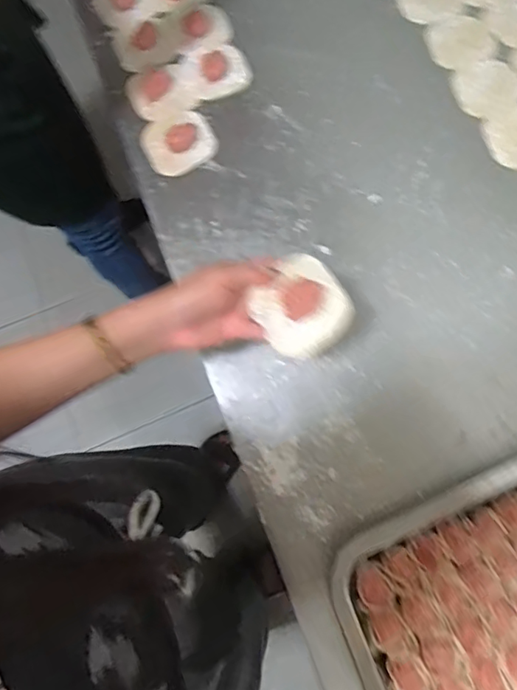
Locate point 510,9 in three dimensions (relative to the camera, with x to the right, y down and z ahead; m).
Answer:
(0.331, -0.439, 0.598)

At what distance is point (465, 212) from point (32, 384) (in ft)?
1.51

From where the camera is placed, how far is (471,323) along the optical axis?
1.725 ft

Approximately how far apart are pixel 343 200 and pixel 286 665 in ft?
3.34

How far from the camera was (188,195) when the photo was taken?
59.4cm

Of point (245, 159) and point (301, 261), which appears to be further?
point (245, 159)

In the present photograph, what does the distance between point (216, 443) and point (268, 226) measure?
2.664 feet

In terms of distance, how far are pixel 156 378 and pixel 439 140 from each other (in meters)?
1.08

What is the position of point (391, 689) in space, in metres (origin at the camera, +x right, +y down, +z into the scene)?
(0.107, 0.265, 0.448)

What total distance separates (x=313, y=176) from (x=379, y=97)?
0.438ft

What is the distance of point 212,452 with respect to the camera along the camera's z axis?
129.3cm

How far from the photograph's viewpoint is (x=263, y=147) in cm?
59.7

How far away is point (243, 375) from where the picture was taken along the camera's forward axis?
542 mm

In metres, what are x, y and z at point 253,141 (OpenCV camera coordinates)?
(-0.006, -0.249, 0.603)

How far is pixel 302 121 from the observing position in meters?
0.60

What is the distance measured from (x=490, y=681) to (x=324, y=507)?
178 mm

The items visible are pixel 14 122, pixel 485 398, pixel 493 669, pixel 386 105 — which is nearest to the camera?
pixel 493 669

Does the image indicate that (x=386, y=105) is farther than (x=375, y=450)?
Yes

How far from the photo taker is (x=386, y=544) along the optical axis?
0.46 metres

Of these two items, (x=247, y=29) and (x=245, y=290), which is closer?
(x=245, y=290)

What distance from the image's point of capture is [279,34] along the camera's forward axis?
62.4 cm

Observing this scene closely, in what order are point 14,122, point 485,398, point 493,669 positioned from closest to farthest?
1. point 493,669
2. point 485,398
3. point 14,122

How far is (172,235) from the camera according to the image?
0.58 meters
